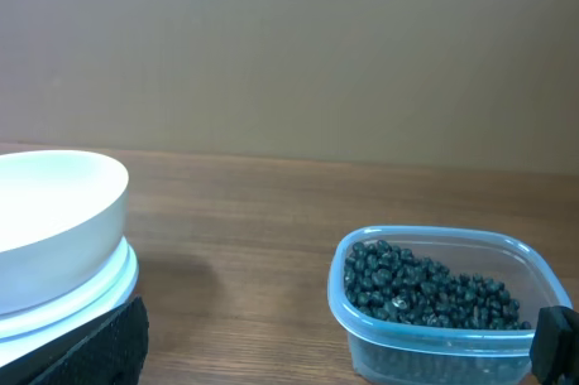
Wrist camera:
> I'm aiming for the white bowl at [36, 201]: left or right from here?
left
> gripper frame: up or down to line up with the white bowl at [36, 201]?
down
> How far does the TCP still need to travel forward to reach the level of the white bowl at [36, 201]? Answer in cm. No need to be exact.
25 centimetres
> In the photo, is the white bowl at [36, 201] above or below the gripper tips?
above
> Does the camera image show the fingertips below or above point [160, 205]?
below
